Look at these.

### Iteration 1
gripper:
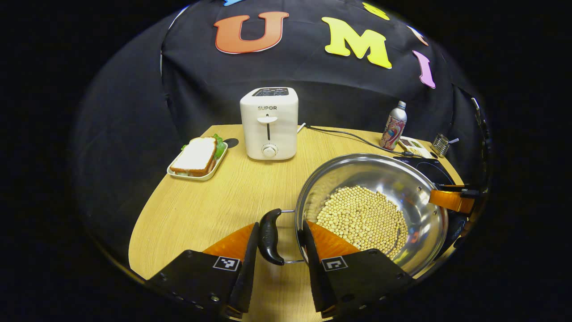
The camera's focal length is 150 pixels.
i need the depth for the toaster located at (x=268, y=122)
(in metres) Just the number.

0.240

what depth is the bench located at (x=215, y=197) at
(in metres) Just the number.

0.233

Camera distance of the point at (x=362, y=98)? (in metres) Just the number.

0.487

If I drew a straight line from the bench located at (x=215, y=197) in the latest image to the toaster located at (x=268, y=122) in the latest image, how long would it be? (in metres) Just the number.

0.181


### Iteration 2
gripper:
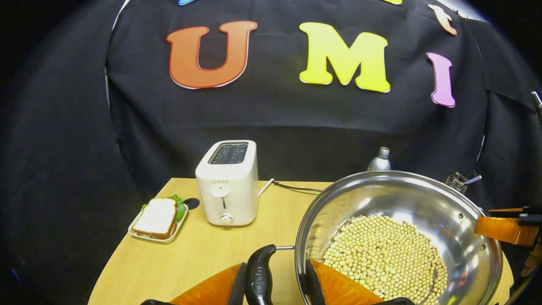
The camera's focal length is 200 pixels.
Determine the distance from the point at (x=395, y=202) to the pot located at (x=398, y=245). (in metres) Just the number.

0.066

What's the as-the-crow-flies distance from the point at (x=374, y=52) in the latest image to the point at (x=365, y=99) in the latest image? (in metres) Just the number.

0.227

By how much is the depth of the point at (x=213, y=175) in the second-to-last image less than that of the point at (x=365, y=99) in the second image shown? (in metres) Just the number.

0.343

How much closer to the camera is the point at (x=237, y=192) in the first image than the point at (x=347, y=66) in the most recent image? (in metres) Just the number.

0.339

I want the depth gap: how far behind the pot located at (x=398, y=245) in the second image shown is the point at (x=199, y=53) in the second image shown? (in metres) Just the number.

0.353

